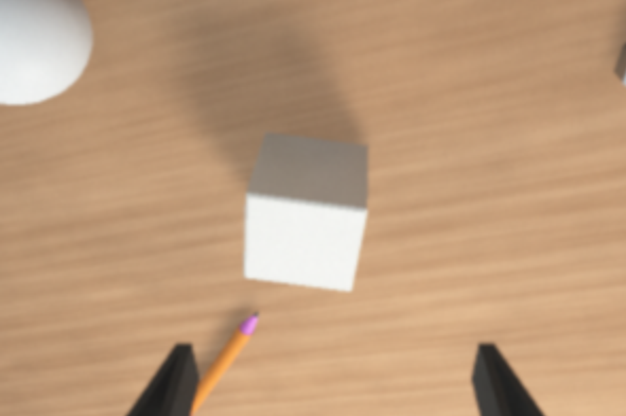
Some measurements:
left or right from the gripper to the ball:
Left
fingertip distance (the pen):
15.1 cm
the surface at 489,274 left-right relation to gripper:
Right
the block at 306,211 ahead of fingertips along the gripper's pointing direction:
4.5 cm
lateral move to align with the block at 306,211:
Left 0.9 cm
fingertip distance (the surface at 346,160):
7.2 cm
